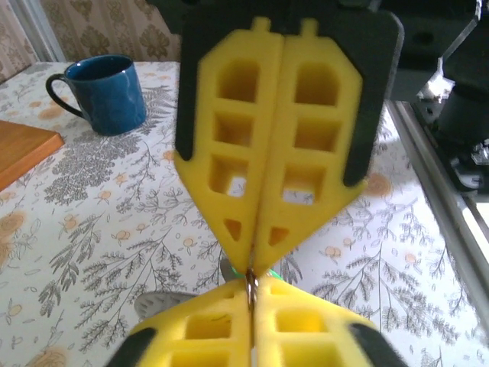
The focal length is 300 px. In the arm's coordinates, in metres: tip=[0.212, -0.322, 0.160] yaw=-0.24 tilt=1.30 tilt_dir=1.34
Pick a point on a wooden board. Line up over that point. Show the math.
Wooden board: pixel (26, 145)
Going straight down, the gripper lands at: (252, 292)
Error right in the image ≈ -0.298 m
Error up in the image ≈ 0.275 m
Image right, in the arm's axes = (cos(yaw), sin(yaw)) = (cos(-0.24), sin(-0.24)) = (0.971, -0.238)
Image up, in the arm's axes = (-sin(yaw), cos(yaw)) = (0.238, 0.971)
Move = error right * image right + error up * image up = -0.298 * (0.971, -0.238) + 0.275 * (0.238, 0.971) = (-0.224, 0.338) m
Goal = tip + move = (0.212, -0.322) + (-0.224, 0.338) = (-0.012, 0.016) m
Distance to move = sqrt((-0.224)^2 + 0.338^2) = 0.405 m
Lined up before moving (within 0.02 m)? 0.405 >= 0.02, so no
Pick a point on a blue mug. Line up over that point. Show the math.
Blue mug: pixel (104, 84)
Going straight down, the gripper lands at: (252, 292)
Error right in the image ≈ -0.182 m
Error up in the image ≈ 0.310 m
Image right, in the arm's axes = (cos(yaw), sin(yaw)) = (cos(-0.24), sin(-0.24)) = (0.971, -0.238)
Image up, in the arm's axes = (-sin(yaw), cos(yaw)) = (0.238, 0.971)
Move = error right * image right + error up * image up = -0.182 * (0.971, -0.238) + 0.310 * (0.238, 0.971) = (-0.103, 0.344) m
Goal = tip + move = (0.212, -0.322) + (-0.103, 0.344) = (0.109, 0.022) m
Distance to move = sqrt((-0.103)^2 + 0.344^2) = 0.359 m
Lined up before moving (within 0.02 m)? 0.359 >= 0.02, so no
